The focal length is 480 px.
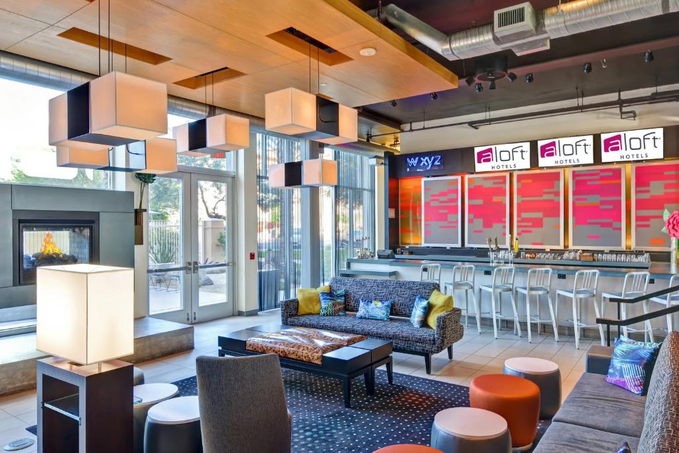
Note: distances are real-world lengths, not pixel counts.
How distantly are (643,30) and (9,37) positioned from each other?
6956 mm

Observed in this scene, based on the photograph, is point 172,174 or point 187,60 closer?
point 187,60

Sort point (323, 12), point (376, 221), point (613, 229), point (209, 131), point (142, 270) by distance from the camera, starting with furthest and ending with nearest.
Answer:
point (376, 221) > point (613, 229) > point (142, 270) > point (209, 131) > point (323, 12)

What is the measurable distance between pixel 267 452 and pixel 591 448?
1703 mm

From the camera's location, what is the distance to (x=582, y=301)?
6.89 m

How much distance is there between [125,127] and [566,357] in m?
5.51

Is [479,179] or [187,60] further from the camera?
[479,179]

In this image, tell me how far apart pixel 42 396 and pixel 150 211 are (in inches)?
211

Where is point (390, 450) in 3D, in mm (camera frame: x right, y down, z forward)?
(277, 1207, 2562)

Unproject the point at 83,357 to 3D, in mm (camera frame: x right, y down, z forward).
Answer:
(-1149, 586, 2133)

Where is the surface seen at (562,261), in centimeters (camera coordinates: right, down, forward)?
(362, 57, 771)

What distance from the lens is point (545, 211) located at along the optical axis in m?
9.47

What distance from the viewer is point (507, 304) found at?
757 centimetres

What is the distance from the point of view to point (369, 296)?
21.1 ft

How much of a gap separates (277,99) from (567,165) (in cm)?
683

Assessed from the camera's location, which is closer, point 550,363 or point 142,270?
point 550,363

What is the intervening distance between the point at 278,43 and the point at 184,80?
5.93ft

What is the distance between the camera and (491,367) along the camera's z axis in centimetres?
550

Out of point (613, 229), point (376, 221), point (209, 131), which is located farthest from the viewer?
point (376, 221)

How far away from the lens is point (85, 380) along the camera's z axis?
2154 mm

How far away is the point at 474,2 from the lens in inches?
205

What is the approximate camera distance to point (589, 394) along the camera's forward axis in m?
3.25

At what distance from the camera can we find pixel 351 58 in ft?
16.7
